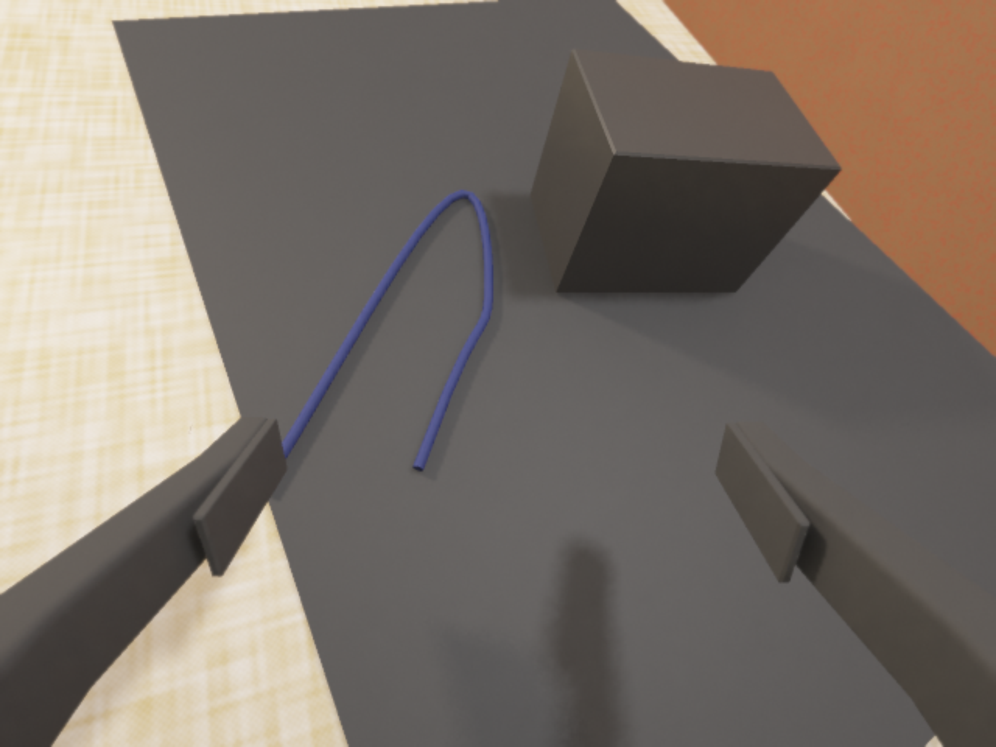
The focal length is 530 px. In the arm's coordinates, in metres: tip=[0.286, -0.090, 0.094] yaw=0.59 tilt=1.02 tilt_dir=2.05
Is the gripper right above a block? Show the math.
Block: pixel (671, 175)
Spot straight below the gripper: (471, 510)
Gap right in the picture ≈ 0.056 m
Gap up in the picture ≈ 0.100 m
Picture right, in the arm's axes = (cos(yaw), sin(yaw)) = (cos(0.59), sin(0.59)) = (0.831, 0.556)
Picture up, in the arm's axes = (-sin(yaw), cos(yaw)) = (-0.556, 0.831)
Move = gap right × picture right + gap up × picture up = 0.056 × (0.831, 0.556) + 0.100 × (-0.556, 0.831) = (-0.009, 0.114) m
Goal = tip + move = (0.286, -0.090) + (-0.009, 0.114) = (0.277, 0.024) m
Distance to move = √((-0.009)² + 0.114²) = 0.114 m
Lined up (within 0.02 m)? 0.114 ≥ 0.02, so no
